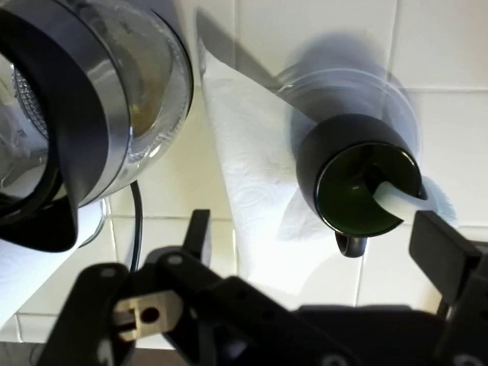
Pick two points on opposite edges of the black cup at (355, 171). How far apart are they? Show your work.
Actual size ≈ 12.0 cm
Edges: (321, 122), (394, 228)
Size in the image = √((394 − 321)² + (228 − 122)²) = 129 px
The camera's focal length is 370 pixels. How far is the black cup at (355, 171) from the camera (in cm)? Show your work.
Depth = focal length × actual size / size in the image = 370 × 12.0 / 129 = 34.4 cm
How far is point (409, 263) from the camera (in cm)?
46.1
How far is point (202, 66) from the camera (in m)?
0.367
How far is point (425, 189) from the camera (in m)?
0.318
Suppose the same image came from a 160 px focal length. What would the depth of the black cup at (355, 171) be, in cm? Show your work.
Depth = focal length × actual size / size in the image = 160 × 12.0 / 129 = 14.9 cm
